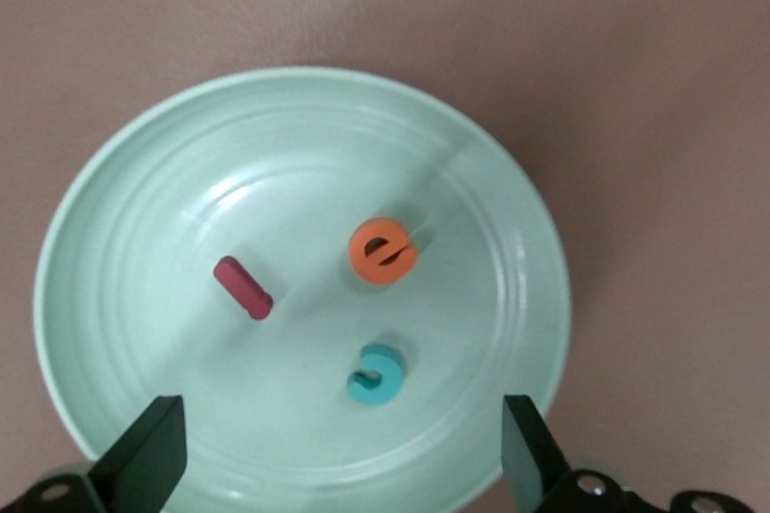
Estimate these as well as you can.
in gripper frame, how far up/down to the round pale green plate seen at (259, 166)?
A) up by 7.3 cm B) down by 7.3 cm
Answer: A) up by 7.3 cm
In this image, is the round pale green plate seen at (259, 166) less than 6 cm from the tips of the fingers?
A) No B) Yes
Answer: A) No
